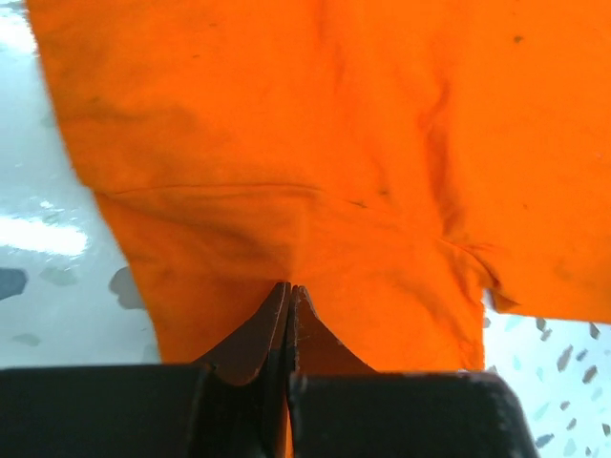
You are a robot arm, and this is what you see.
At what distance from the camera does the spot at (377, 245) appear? 0.177 meters
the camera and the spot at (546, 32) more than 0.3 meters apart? No
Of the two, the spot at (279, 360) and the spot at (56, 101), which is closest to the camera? The spot at (279, 360)
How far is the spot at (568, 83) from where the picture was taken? 0.206 meters
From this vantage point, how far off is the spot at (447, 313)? 0.201 meters
